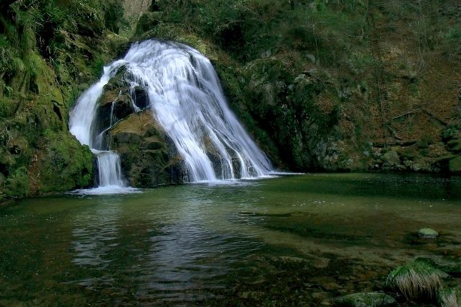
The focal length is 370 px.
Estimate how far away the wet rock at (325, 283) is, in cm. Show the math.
Edge pixels: (313, 282), (340, 286)
Actual size ≈ 24.5 cm
Size in pixels = √((340 − 313)² + (286 − 282)²) = 27 px
Distance from the camera = focal length × actual size ÷ size in pixels = 370 × 24.5 ÷ 27 = 335.7 cm
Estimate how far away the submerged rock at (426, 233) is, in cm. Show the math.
Edge pixels: (417, 233), (438, 233)
Actual size ≈ 26.1 cm
Size in pixels = 438 − 417 = 21 px
Distance from the camera = focal length × actual size ÷ size in pixels = 370 × 26.1 ÷ 21 = 459.9 cm
